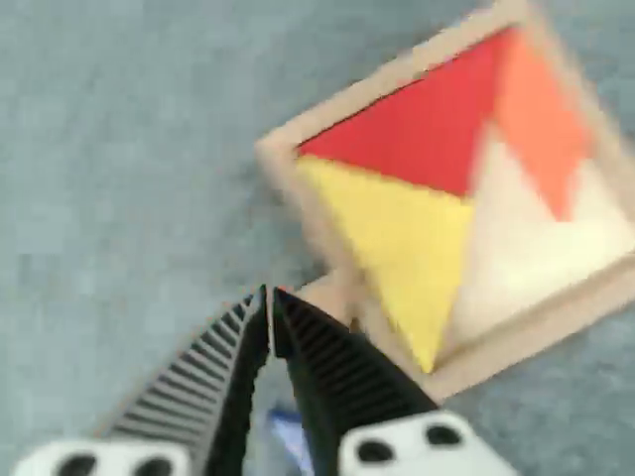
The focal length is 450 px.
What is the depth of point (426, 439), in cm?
7.5
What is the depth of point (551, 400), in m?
0.17
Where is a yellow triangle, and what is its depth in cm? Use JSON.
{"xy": [404, 230], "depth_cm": 16.9}
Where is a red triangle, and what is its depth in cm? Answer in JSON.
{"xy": [415, 136], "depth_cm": 17.1}
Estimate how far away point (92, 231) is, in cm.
18.3
